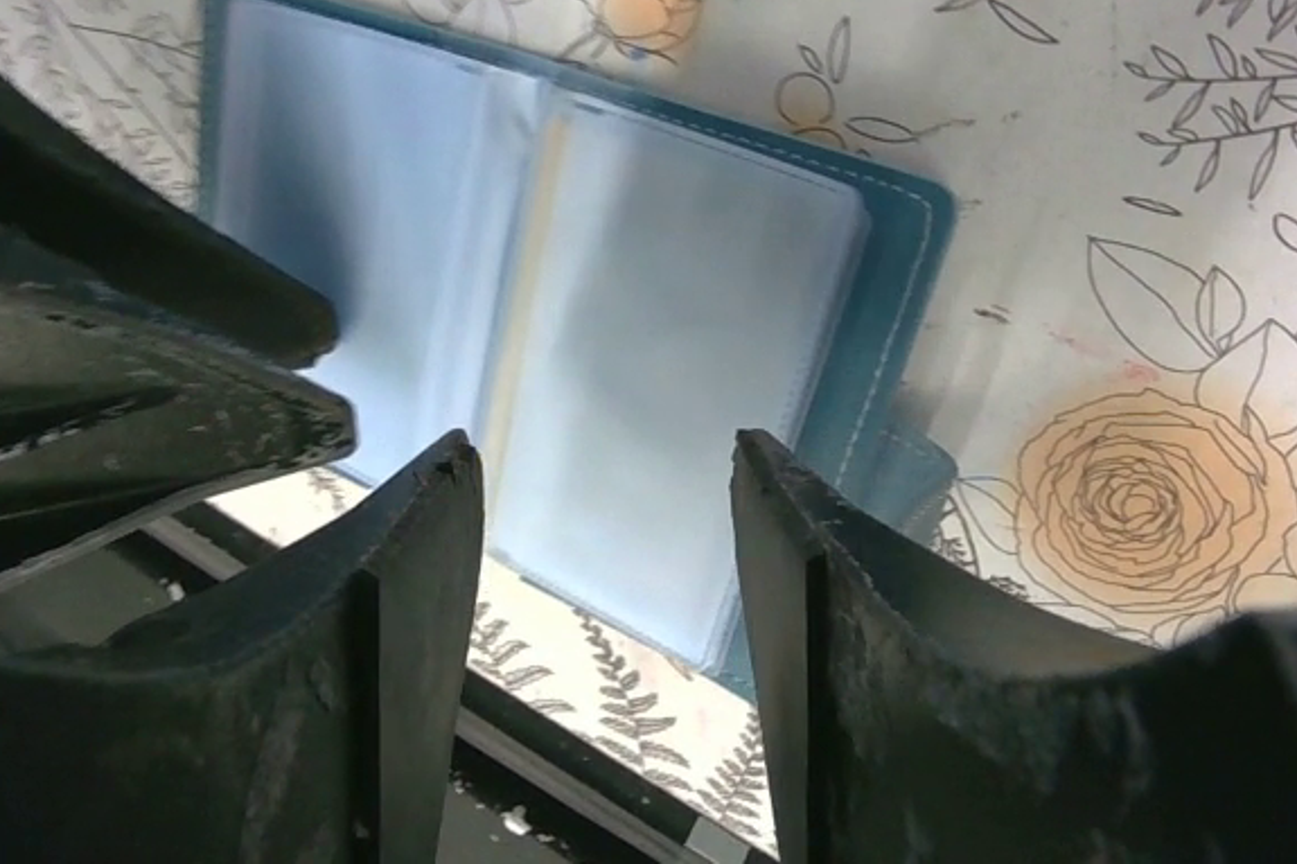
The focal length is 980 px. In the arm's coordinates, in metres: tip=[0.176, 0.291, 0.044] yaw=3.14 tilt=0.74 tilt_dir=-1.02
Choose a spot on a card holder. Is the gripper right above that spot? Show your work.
Card holder: pixel (625, 276)
Spot straight below the gripper: (701, 380)
Error right in the image ≈ -0.015 m
Error up in the image ≈ 0.019 m
Image right, in the arm's axes = (cos(yaw), sin(yaw)) = (cos(3.14), sin(3.14)) = (-1.000, 0.002)
Image up, in the arm's axes = (-sin(yaw), cos(yaw)) = (-0.002, -1.000)
Move = error right · image right + error up · image up = -0.015 · (-1.000, 0.002) + 0.019 · (-0.002, -1.000) = (0.015, -0.019) m
Target = tip + move = (0.176, 0.291) + (0.015, -0.019) = (0.191, 0.272) m
Distance to move = √(0.015² + (-0.019)²) = 0.024 m
Lined up (within 0.02 m)? 0.024 ≥ 0.02, so no
